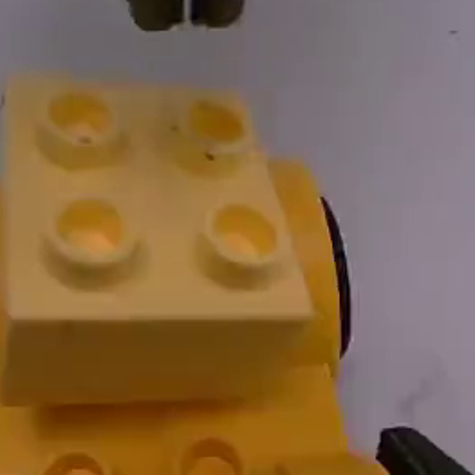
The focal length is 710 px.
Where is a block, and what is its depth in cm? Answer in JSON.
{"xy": [152, 284], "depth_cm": 7.5}
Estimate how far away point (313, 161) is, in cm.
14.5
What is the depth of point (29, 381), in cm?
7.9
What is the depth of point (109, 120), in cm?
8.6
